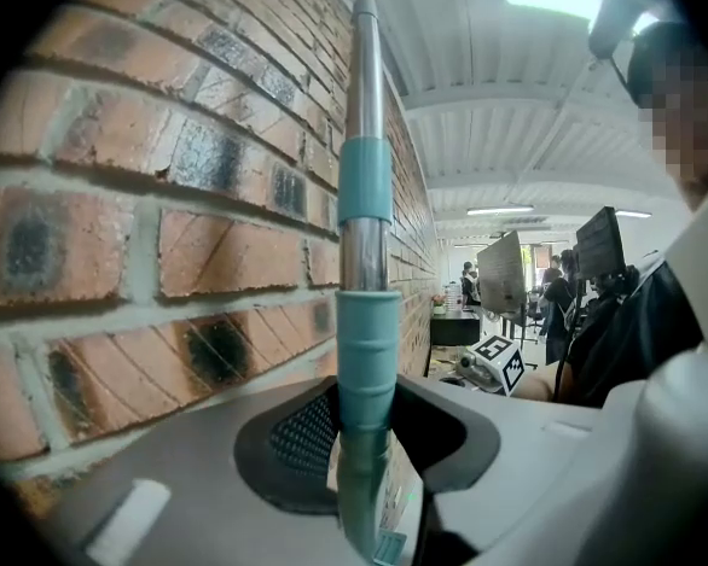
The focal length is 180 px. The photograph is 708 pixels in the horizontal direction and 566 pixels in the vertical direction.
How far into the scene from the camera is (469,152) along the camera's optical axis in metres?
1.807

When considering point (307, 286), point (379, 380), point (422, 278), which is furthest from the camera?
point (422, 278)

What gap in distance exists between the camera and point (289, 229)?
159 mm

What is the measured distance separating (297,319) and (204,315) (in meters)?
0.082

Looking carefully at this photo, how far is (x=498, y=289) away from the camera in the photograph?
149.0 centimetres

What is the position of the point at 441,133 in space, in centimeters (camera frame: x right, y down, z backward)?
(93.7, -166.2, -155.1)

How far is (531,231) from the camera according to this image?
159.20 inches

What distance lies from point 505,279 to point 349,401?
71.14 inches

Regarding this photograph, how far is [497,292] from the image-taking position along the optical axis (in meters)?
1.521

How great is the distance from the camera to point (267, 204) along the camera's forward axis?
0.137 metres

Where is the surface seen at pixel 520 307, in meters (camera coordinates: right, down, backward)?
(1.229, 0.176, -1.051)

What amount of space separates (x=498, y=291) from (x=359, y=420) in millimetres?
2001

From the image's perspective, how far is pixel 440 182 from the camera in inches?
98.71

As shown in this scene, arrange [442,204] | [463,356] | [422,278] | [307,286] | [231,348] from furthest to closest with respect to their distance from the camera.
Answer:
[442,204] > [422,278] > [463,356] > [307,286] > [231,348]

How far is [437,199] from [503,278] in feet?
8.691

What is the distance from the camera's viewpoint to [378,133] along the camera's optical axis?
0.078m

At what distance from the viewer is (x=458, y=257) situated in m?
4.973

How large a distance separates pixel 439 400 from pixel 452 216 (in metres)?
4.725

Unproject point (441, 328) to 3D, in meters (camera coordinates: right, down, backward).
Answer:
(0.740, 0.390, -1.421)

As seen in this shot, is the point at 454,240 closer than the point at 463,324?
No

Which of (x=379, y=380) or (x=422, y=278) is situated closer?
(x=379, y=380)

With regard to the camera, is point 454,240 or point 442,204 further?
point 454,240

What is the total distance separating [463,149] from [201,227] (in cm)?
275.9
